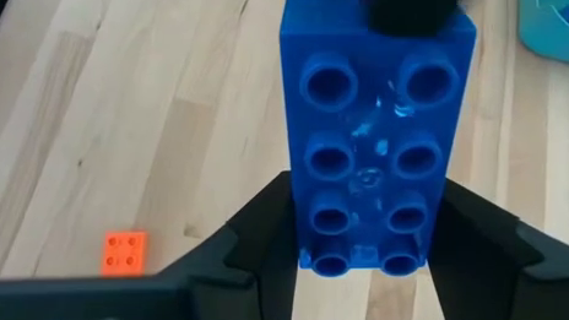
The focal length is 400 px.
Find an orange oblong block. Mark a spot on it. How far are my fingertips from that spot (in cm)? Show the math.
Where the fingertips would meet: pixel (353, 196), depth: about 10.9 cm
Orange oblong block: pixel (126, 243), depth: about 34.8 cm
Forward = object depth - fingertip depth = 34.8 - 10.9 = 23.9 cm
Right of the fingertips: about -17.5 cm
Down from the fingertips: about 8.3 cm
Total distance = sqrt(forward^2 + right^2 + down^2) = sqrt(23.9^2 + (-17.5)^2 + 8.3^2) = 30.8 cm
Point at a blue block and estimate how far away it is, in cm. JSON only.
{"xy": [374, 85], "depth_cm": 6.9}
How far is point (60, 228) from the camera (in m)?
0.359
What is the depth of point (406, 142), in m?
0.074
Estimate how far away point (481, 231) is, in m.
0.072
